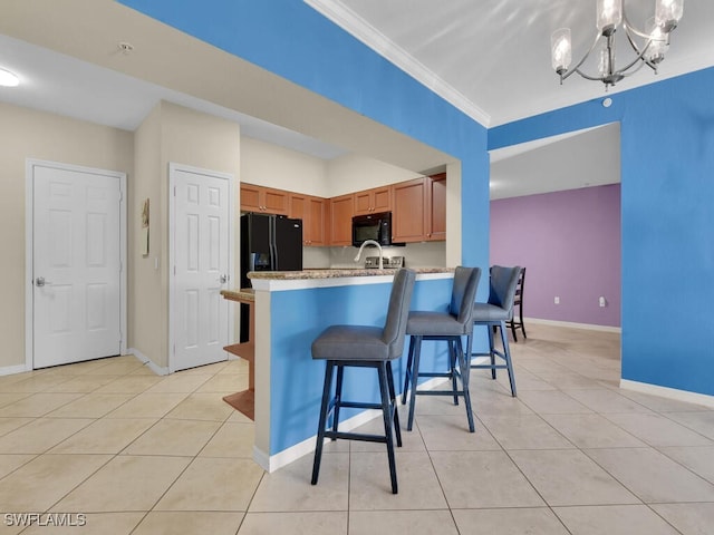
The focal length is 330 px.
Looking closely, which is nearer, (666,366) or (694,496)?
(694,496)

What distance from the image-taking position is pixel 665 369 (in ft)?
8.74

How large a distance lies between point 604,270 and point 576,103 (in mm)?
3373

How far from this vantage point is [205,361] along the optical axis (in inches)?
138

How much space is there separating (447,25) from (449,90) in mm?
853

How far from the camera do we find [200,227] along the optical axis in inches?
137

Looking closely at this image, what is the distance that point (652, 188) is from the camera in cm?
269

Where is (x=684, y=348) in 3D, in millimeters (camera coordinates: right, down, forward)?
(2546, 629, 2590)

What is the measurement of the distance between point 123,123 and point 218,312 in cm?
234

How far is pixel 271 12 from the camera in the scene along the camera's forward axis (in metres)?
1.70

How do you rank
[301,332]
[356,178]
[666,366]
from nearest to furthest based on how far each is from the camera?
[301,332]
[666,366]
[356,178]

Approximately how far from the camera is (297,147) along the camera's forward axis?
4.65 m

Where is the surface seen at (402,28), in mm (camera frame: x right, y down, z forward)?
(296, -1568, 2182)

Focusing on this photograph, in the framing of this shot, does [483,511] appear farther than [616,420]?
No

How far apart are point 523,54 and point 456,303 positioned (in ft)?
6.35

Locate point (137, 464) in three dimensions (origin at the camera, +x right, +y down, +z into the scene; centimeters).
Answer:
(-117, 105, 177)

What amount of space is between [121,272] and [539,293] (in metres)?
6.44

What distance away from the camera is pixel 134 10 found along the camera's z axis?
1.30m

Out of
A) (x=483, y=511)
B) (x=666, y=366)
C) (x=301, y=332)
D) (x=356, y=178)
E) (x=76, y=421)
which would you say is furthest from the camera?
(x=356, y=178)

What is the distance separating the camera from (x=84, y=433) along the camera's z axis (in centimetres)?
210

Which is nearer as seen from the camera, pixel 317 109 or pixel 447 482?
pixel 447 482

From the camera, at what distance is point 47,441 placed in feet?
6.52

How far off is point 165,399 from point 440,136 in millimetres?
3165
